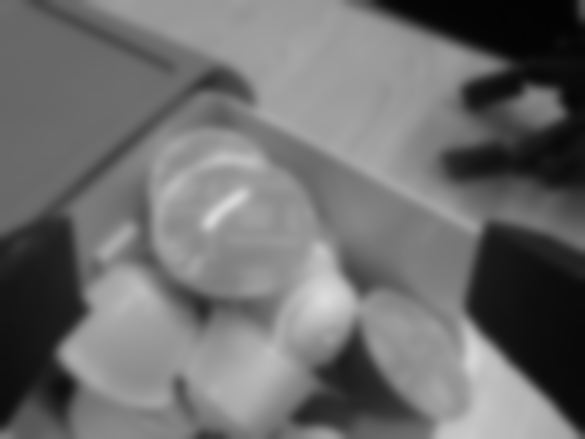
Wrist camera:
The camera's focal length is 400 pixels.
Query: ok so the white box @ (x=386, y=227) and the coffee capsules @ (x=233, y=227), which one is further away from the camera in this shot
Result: the white box
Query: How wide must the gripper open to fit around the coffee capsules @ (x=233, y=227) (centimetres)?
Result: 5.3 cm
